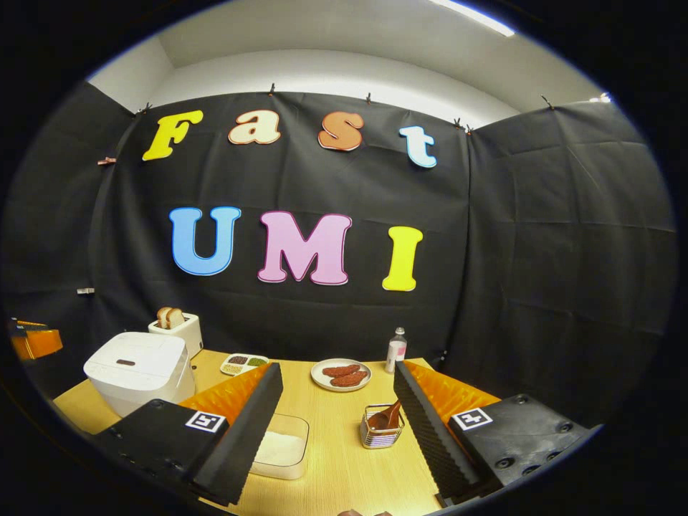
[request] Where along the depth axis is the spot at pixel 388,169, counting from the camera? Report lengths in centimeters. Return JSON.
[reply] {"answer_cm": 102.1}
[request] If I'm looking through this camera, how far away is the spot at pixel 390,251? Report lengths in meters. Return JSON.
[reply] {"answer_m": 1.006}
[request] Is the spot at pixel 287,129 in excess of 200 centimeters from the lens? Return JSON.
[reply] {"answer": false}
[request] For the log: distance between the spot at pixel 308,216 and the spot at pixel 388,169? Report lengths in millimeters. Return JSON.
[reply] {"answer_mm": 470}
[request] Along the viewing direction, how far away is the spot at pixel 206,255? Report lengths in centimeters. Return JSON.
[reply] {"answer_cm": 81.6}
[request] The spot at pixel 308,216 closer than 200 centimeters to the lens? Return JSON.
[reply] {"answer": true}
